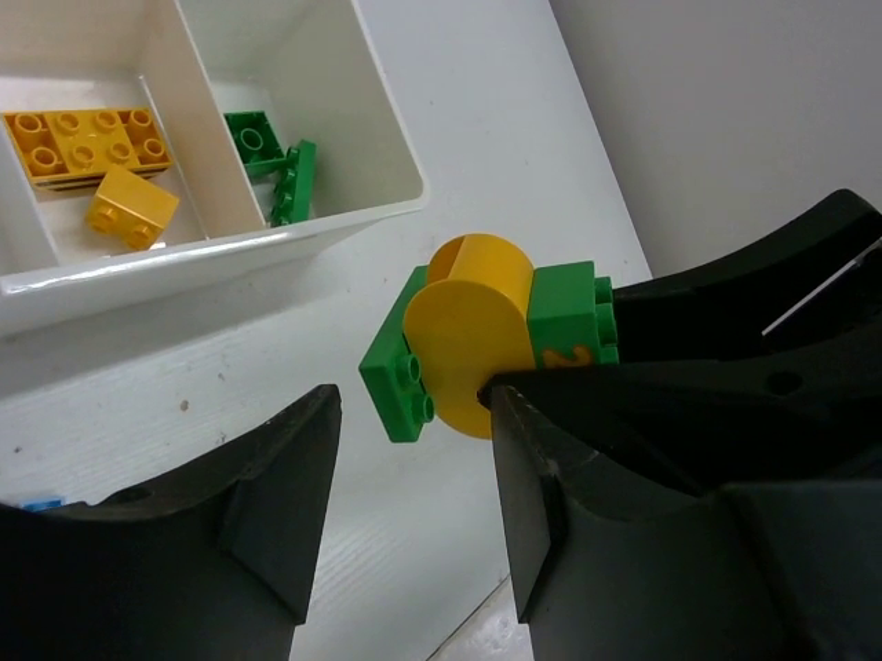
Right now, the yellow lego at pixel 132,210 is 18.2cm from the gripper tips.
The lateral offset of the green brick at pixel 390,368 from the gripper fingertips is 1.0cm to the left.
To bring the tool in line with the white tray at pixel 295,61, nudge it left.
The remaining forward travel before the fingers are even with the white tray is 24.9cm.
